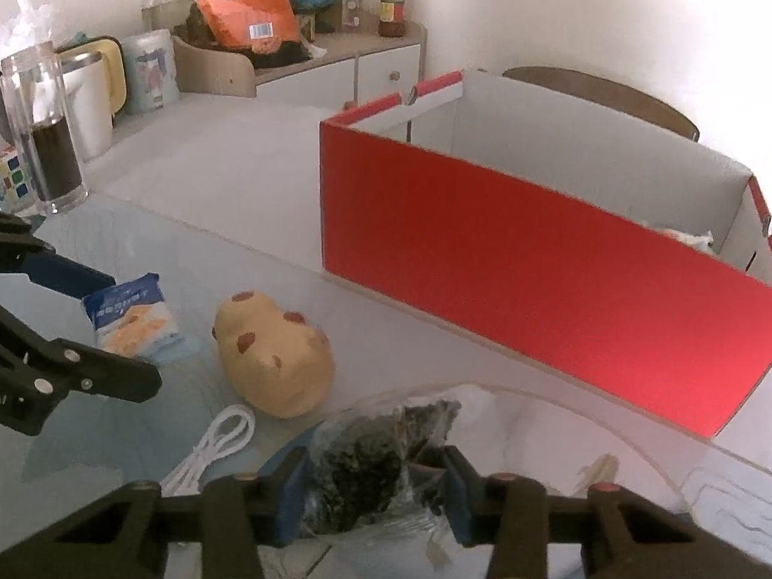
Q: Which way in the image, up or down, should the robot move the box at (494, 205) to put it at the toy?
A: down
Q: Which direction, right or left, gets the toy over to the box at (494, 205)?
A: right
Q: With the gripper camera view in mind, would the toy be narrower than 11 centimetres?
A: yes
